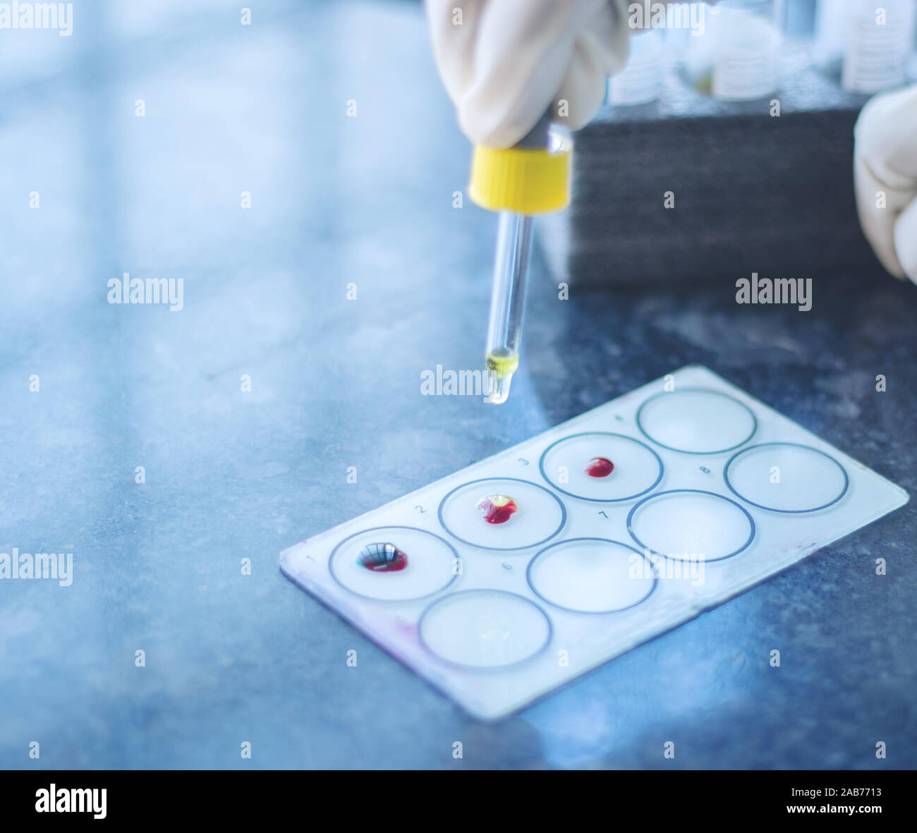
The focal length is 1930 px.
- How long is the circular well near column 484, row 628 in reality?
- 2.2 centimetres
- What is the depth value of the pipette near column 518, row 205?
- 30.1 centimetres
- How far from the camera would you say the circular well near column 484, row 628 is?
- 32.2 centimetres
